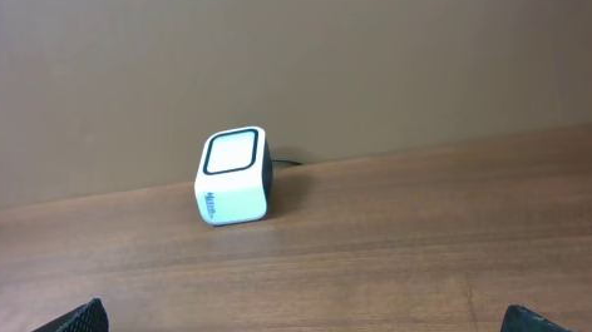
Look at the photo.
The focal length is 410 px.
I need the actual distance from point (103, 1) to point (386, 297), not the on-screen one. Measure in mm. 539 millimeters.
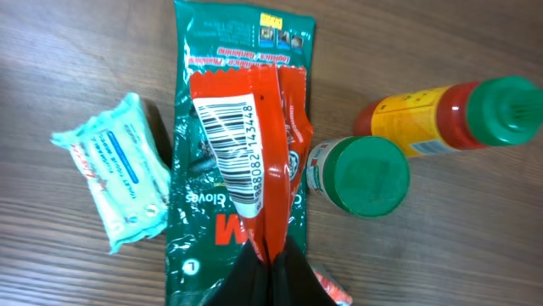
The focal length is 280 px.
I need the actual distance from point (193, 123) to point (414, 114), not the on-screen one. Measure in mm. 186 millimeters.
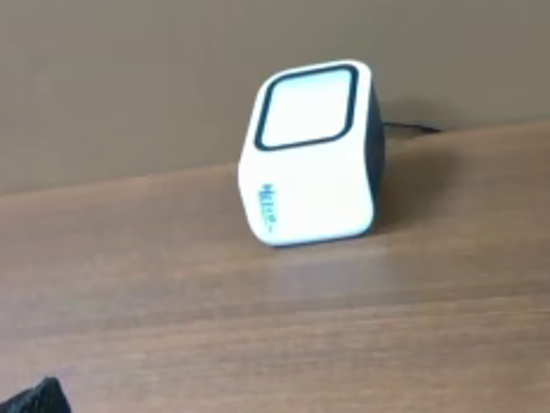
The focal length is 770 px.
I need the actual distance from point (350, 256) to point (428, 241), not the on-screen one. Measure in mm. 51 millimeters.
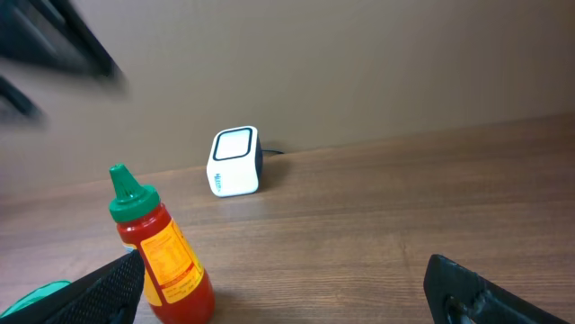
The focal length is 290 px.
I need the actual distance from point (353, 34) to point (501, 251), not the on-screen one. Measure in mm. 401 millimeters.
